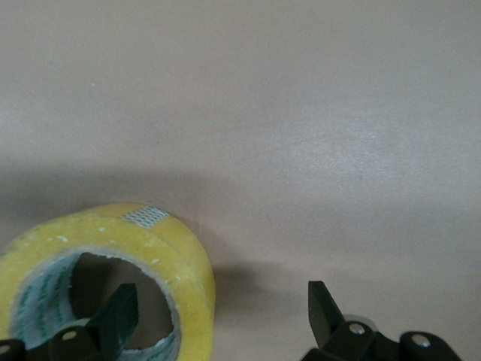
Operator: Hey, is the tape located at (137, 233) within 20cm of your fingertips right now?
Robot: yes
